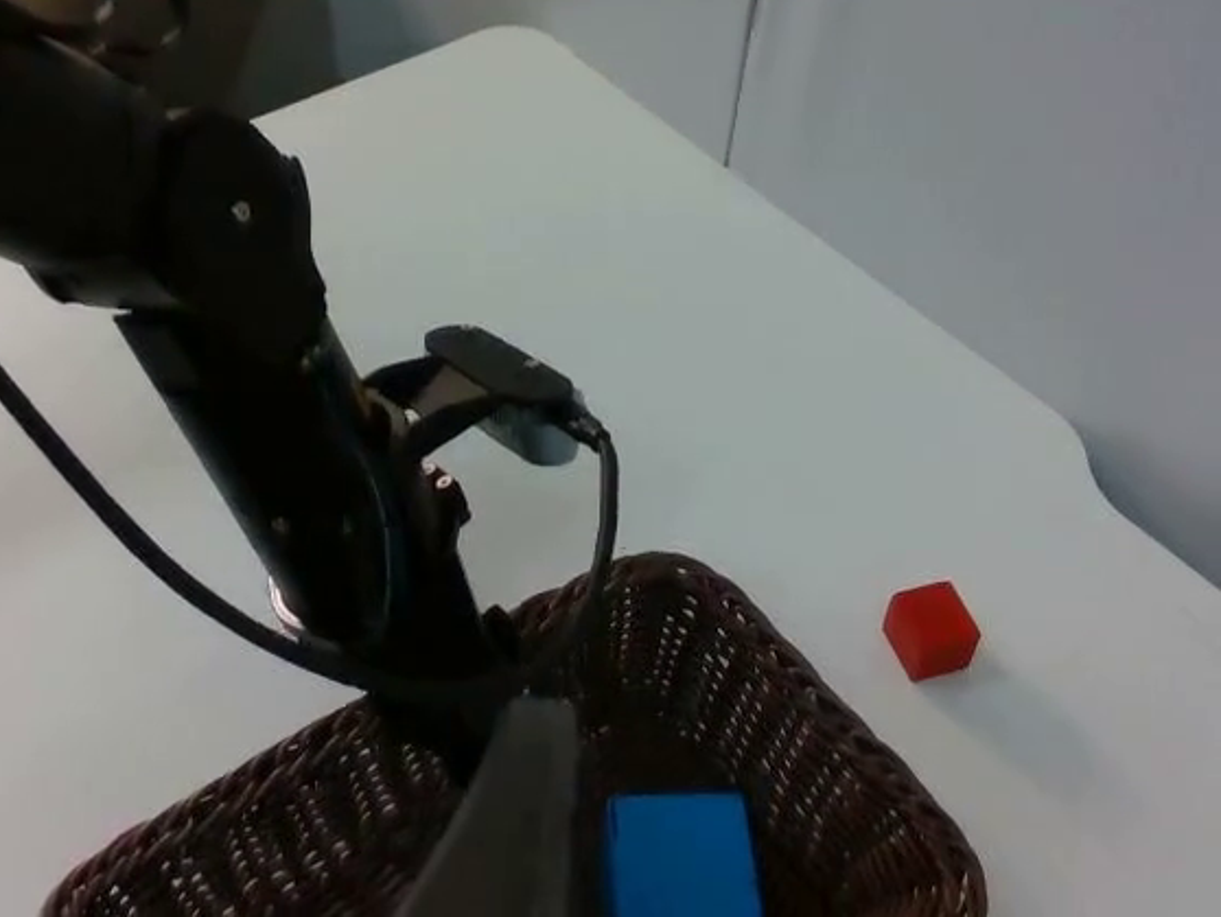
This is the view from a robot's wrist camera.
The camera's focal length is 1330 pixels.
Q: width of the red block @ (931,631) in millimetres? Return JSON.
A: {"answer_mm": 36}
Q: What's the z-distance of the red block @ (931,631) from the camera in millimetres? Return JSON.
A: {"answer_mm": 576}
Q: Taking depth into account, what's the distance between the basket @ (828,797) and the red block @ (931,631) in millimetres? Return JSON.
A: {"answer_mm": 103}
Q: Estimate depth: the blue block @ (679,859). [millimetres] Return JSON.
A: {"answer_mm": 465}
